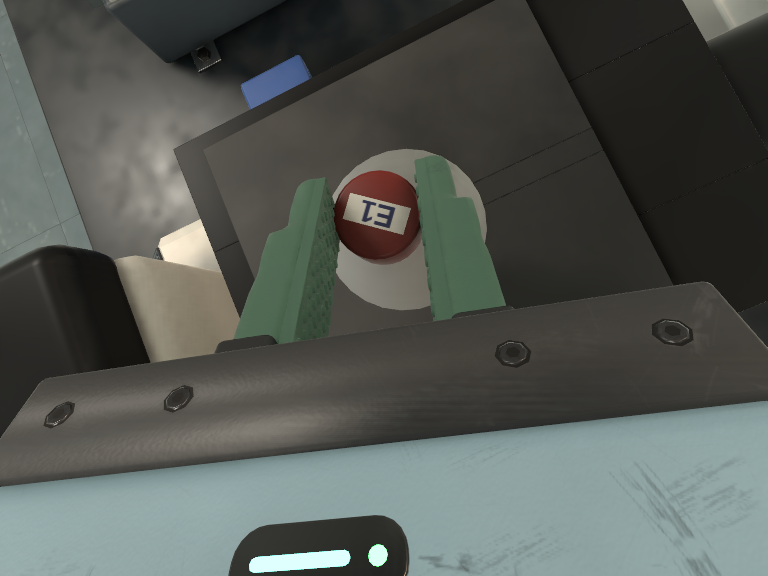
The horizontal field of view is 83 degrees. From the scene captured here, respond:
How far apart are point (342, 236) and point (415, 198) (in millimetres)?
27

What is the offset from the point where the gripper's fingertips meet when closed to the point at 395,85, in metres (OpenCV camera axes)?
(0.009, -0.069, 0.069)

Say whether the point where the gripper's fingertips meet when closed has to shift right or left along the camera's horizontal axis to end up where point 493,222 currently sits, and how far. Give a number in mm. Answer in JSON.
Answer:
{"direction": "right", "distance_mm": 55}

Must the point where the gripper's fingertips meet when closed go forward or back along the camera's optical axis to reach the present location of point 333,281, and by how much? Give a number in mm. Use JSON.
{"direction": "back", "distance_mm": 20}

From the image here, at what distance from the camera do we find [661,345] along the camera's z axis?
0.056 m

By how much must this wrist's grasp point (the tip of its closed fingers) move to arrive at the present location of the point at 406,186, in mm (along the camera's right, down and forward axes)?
(10, -1, -8)

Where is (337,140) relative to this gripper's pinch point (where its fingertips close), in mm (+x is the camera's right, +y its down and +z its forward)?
(-21, -43, 71)

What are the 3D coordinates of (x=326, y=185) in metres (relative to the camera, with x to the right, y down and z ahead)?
(-0.019, -0.034, 0.143)

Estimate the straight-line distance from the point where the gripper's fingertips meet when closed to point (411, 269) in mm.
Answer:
68

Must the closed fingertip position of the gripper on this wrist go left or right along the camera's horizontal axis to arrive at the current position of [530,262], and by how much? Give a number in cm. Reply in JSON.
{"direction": "right", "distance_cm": 7.2}

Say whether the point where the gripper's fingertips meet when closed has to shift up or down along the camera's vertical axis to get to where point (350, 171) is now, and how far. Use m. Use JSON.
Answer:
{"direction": "up", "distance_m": 0.026}

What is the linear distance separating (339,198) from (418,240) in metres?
0.030

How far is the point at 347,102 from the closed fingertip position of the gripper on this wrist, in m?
0.096

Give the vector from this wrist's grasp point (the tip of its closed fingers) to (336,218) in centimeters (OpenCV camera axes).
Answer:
(-1.3, 0.9, -0.5)

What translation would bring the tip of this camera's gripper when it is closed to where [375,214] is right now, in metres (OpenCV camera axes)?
(0.000, 0.008, -0.007)

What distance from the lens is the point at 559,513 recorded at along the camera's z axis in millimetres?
44

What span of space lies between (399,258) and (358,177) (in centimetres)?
3.1

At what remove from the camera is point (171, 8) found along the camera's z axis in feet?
1.492

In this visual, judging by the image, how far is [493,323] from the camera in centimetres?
6.5

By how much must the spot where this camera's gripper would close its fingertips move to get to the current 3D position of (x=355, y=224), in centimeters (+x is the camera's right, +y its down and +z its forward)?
(-0.7, 1.1, -0.6)
